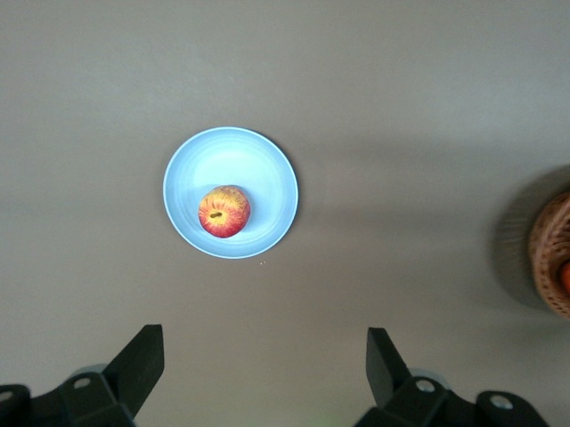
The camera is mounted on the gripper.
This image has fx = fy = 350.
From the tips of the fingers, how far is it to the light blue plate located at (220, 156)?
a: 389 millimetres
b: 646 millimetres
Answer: a: 389 millimetres
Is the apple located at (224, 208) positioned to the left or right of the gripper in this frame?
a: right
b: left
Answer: b: left
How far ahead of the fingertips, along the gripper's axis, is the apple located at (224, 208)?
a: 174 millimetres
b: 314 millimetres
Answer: b: 314 millimetres
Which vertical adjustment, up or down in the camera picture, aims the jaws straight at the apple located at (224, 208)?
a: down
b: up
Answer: b: up
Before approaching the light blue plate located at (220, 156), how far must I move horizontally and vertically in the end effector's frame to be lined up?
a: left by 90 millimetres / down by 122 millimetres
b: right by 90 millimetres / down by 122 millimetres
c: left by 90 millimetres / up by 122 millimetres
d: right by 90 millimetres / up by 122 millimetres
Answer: c: left by 90 millimetres / up by 122 millimetres
